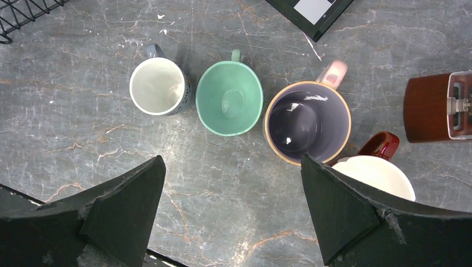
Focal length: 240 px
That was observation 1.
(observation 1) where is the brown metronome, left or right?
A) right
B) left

A

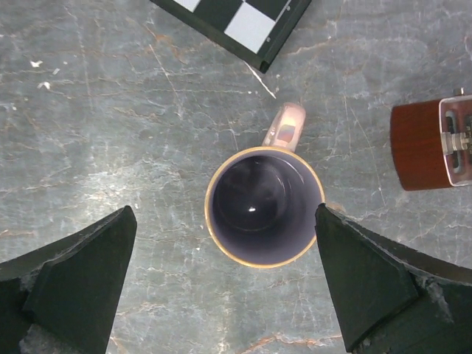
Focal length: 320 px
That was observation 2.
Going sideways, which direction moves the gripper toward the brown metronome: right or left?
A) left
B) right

B

